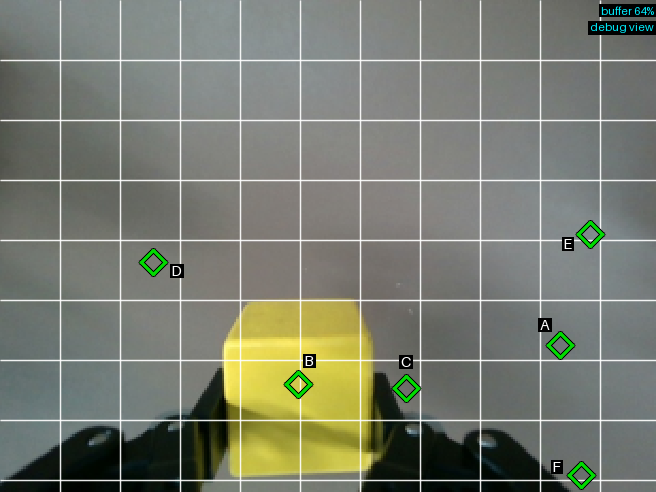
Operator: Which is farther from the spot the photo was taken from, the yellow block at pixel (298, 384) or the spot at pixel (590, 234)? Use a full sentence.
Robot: Looking at the yellow block at pixel (298, 384) and the spot at pixel (590, 234), the one further back is the spot at pixel (590, 234).
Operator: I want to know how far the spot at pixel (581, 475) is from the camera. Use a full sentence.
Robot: The spot at pixel (581, 475) sits 16.7 inches from the camera.
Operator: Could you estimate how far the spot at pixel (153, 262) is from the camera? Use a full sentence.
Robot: Looking through the camera, the spot at pixel (153, 262) is about 15.6 inches away.
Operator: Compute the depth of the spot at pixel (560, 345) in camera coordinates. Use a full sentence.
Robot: The distance from the camera to the spot at pixel (560, 345) is 15.3 inches.
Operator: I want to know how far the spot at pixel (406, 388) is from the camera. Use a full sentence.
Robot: The picture puts the spot at pixel (406, 388) at a depth of 16.2 inches.
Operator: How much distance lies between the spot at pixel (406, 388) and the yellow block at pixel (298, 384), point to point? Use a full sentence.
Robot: The distance separating the spot at pixel (406, 388) and the yellow block at pixel (298, 384) is roughly 12.1 inches.
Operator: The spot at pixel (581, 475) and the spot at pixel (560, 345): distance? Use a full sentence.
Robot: The Euclidean distance from the spot at pixel (581, 475) to the spot at pixel (560, 345) measures 6.3 inches.
